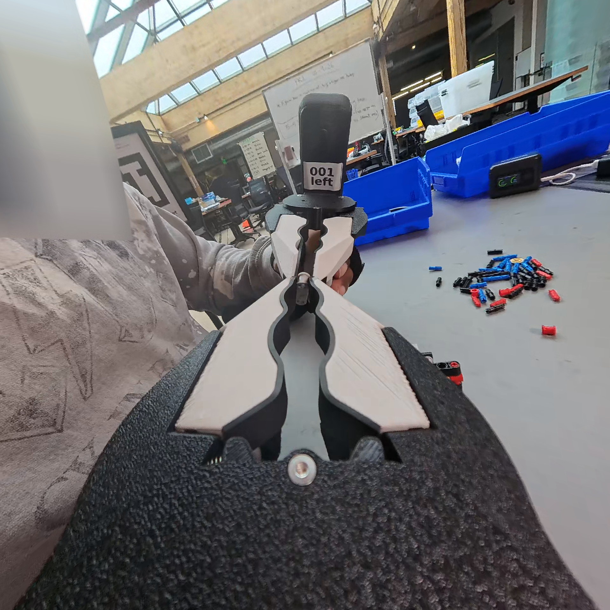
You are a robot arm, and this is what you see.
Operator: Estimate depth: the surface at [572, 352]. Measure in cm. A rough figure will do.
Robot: 19 centimeters.
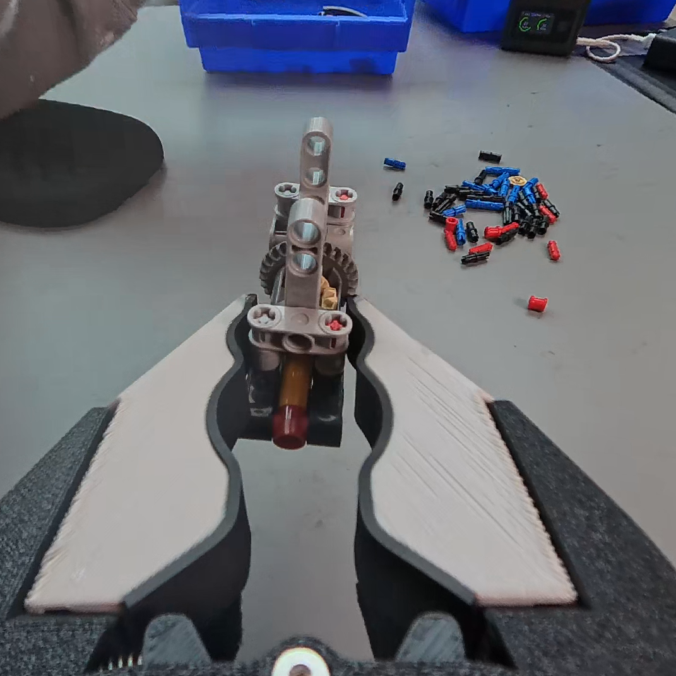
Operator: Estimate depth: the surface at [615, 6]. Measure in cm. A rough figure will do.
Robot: 63 centimeters.
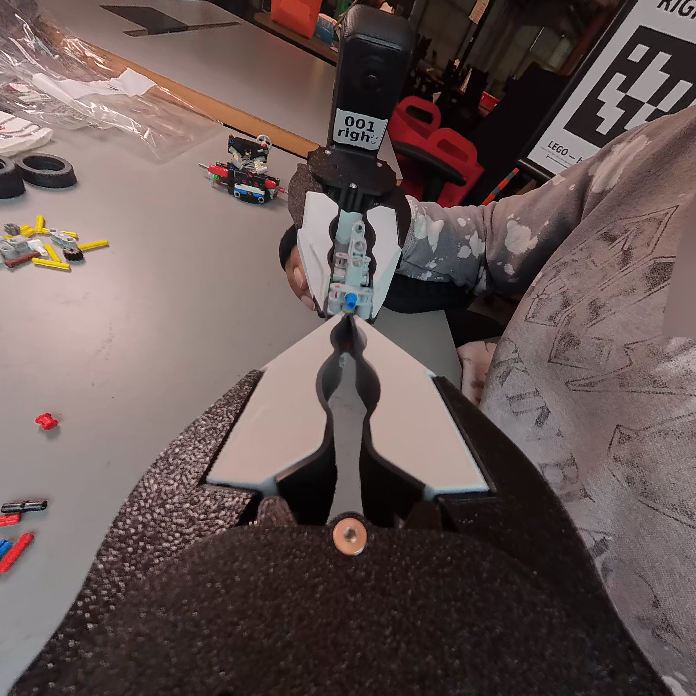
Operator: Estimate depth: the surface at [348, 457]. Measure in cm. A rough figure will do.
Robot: 24 centimeters.
